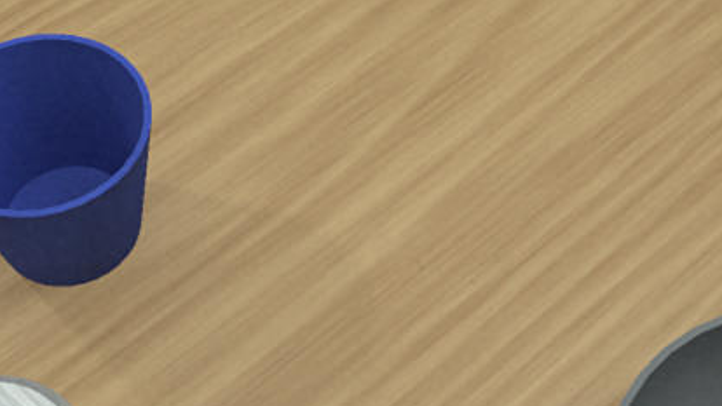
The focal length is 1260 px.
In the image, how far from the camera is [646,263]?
0.551 m

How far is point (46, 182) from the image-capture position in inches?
22.16

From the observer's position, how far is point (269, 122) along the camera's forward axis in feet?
1.930

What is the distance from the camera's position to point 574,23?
0.625 m

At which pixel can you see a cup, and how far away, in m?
(46, 154), 0.558 m

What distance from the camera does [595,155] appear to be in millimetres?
581

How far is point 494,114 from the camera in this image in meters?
0.593

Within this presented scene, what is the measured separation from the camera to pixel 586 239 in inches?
21.93
